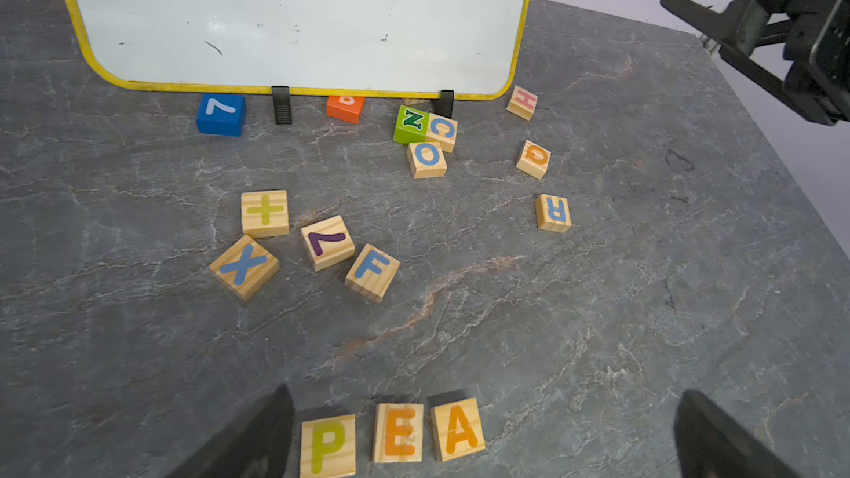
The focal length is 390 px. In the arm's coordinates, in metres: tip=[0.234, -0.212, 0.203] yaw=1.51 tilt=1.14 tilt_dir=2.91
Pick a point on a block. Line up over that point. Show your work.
Block: at (325, 435)
Going straight down, the gripper lands at: (362, 470)
Offset right in the picture ~ -0.026 m
Offset up in the picture ~ 0.013 m
Picture right, in the arm's axes = (cos(yaw), sin(yaw)) = (cos(1.51), sin(1.51)) = (0.061, 0.998)
Picture up, in the arm's axes = (-sin(yaw), cos(yaw)) = (-0.998, 0.061)
Move = offset right * picture right + offset up * picture up = -0.026 * (0.061, 0.998) + 0.013 * (-0.998, 0.061) = (-0.015, -0.025) m
New position = tip + move = (0.234, -0.212) + (-0.015, -0.025) = (0.219, -0.237) m
Length of the move = sqrt((-0.015)**2 + (-0.025)**2) = 0.029 m
Lined up to begin with (within 0.02 m)? 0.029 >= 0.02, so no
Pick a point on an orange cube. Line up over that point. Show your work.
Orange cube: at (345, 107)
Going straight down, the gripper lands at: (362, 470)
Offset right in the picture ~ -0.061 m
Offset up in the picture ~ 0.260 m
Picture right, in the arm's axes = (cos(yaw), sin(yaw)) = (cos(1.51), sin(1.51)) = (0.061, 0.998)
Picture up, in the arm's axes = (-sin(yaw), cos(yaw)) = (-0.998, 0.061)
Move = offset right * picture right + offset up * picture up = -0.061 * (0.061, 0.998) + 0.260 * (-0.998, 0.061) = (-0.263, -0.045) m
New position = tip + move = (0.234, -0.212) + (-0.263, -0.045) = (-0.029, -0.257) m
Length of the move = sqrt((-0.263)**2 + (-0.045)**2) = 0.267 m
Lined up to begin with (within 0.02 m)? 0.267 >= 0.02, so no
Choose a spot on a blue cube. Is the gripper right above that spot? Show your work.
Blue cube: at (221, 115)
Going straight down, the gripper lands at: (362, 470)
Offset right in the picture ~ -0.151 m
Offset up in the picture ~ 0.219 m
Picture right, in the arm's axes = (cos(yaw), sin(yaw)) = (cos(1.51), sin(1.51)) = (0.061, 0.998)
Picture up, in the arm's axes = (-sin(yaw), cos(yaw)) = (-0.998, 0.061)
Move = offset right * picture right + offset up * picture up = -0.151 * (0.061, 0.998) + 0.219 * (-0.998, 0.061) = (-0.228, -0.137) m
New position = tip + move = (0.234, -0.212) + (-0.228, -0.137) = (0.006, -0.349) m
Length of the move = sqrt((-0.228)**2 + (-0.137)**2) = 0.266 m
Lined up (within 0.02 m)? 0.266 >= 0.02, so no
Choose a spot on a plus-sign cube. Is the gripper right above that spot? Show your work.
Plus-sign cube: at (264, 206)
Going straight down, the gripper lands at: (362, 470)
Offset right in the picture ~ -0.097 m
Offset up in the picture ~ 0.148 m
Picture right, in the arm's axes = (cos(yaw), sin(yaw)) = (cos(1.51), sin(1.51)) = (0.061, 0.998)
Picture up, in the arm's axes = (-sin(yaw), cos(yaw)) = (-0.998, 0.061)
Move = offset right * picture right + offset up * picture up = -0.097 * (0.061, 0.998) + 0.148 * (-0.998, 0.061) = (-0.154, -0.088) m
New position = tip + move = (0.234, -0.212) + (-0.154, -0.088) = (0.080, -0.300) m
Length of the move = sqrt((-0.154)**2 + (-0.088)**2) = 0.177 m
Lined up (within 0.02 m)? 0.177 >= 0.02, so no
